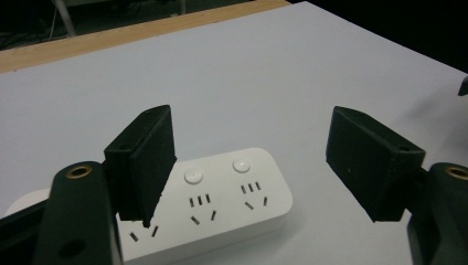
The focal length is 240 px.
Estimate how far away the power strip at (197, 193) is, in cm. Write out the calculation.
Physical size ≈ 7.1 cm
Opposite edges: (187, 161), (214, 248)
Size in the image = √((214 - 187)² + (248 - 161)²) = 91 px
Distance from the camera = focal length · physical size / size in the image = 240 · 7.1 / 91 = 18.7 cm
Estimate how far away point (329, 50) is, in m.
0.435
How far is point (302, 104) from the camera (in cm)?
32.2
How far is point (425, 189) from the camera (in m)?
0.068
